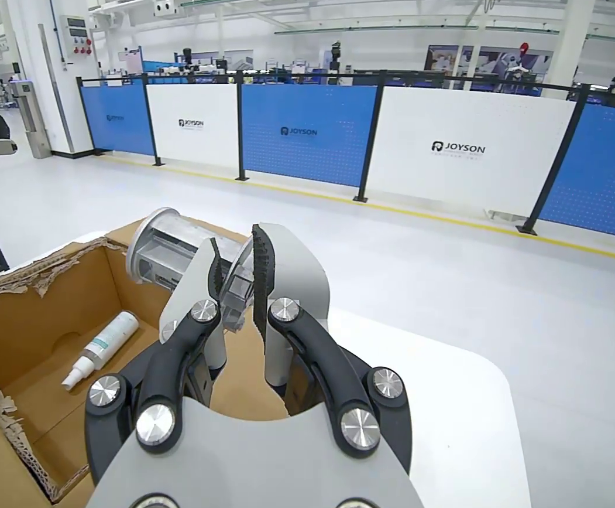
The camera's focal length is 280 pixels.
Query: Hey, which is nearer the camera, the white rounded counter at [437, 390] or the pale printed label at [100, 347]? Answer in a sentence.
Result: In the depth comparison of the white rounded counter at [437, 390] and the pale printed label at [100, 347], the closer one is the pale printed label.
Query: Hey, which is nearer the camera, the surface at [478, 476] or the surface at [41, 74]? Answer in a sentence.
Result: In the depth comparison of the surface at [478, 476] and the surface at [41, 74], the closer one is the surface at [478, 476].
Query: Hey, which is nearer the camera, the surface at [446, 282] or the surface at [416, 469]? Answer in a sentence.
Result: In the depth comparison of the surface at [446, 282] and the surface at [416, 469], the closer one is the surface at [416, 469].
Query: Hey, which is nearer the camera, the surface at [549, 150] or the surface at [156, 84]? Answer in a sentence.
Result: In the depth comparison of the surface at [549, 150] and the surface at [156, 84], the closer one is the surface at [549, 150].
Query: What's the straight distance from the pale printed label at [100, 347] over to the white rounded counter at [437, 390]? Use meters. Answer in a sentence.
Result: Measured in 3D, the distance from the pale printed label at [100, 347] to the white rounded counter at [437, 390] is 0.51 meters.
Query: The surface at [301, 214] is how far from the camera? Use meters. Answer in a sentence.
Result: In camera coordinates, the surface at [301, 214] has a depth of 2.62 meters.
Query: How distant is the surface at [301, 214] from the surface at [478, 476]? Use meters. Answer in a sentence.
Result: The direct distance between the surface at [478, 476] and the surface at [301, 214] works out to 2.35 meters.
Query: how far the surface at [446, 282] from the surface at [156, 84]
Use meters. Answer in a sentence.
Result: The real-world distance between the surface at [446, 282] and the surface at [156, 84] is approximately 3.70 meters.
